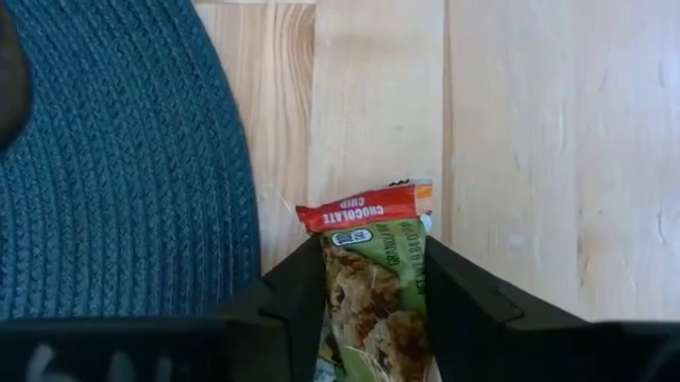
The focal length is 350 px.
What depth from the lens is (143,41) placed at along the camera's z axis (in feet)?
0.380

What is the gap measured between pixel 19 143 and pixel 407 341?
0.140 metres

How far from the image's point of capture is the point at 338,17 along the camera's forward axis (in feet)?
0.378

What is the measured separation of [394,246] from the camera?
0.312 ft

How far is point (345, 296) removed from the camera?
0.308ft

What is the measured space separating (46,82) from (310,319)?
0.399 ft

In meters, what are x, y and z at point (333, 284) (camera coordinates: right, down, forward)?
(-0.003, 0.025, 0.095)

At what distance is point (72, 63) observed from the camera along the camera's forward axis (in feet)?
0.381

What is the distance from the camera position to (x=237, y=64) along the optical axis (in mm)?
116

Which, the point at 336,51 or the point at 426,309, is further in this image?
the point at 336,51

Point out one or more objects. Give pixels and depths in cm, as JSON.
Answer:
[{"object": "green-and-red granola bar", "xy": [374, 287], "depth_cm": 9.3}]

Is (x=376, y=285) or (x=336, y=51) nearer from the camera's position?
(x=376, y=285)

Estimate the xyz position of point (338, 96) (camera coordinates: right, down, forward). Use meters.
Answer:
(-0.001, -0.033, 0.113)

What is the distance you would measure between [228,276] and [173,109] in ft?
0.190

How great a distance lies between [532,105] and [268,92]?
0.284ft

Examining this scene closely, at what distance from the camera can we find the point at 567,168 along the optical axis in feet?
0.357

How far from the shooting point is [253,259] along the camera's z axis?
0.360ft
